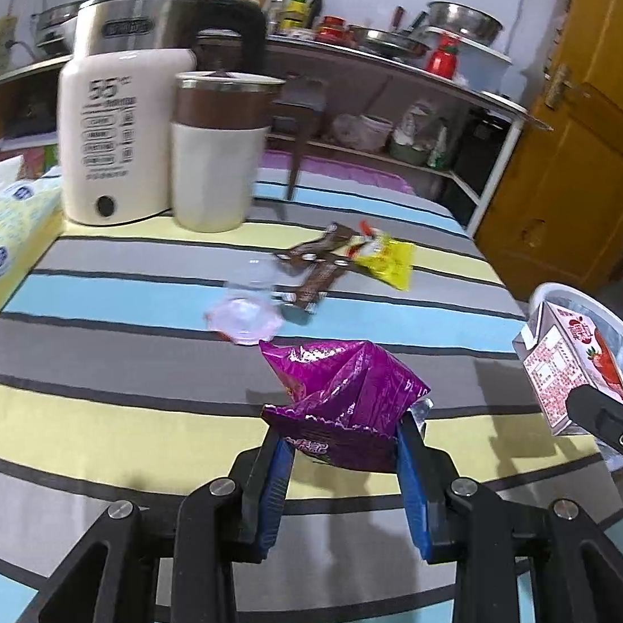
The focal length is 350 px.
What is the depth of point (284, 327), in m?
0.22
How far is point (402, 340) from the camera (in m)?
0.24
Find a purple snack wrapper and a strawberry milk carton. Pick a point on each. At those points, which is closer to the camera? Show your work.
Purple snack wrapper: at (350, 392), depth ≈ 10.2 cm
Strawberry milk carton: at (561, 346), depth ≈ 15.7 cm
Compare the depths: 10.2 < 15.7
Answer: purple snack wrapper
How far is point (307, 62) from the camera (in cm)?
95.5
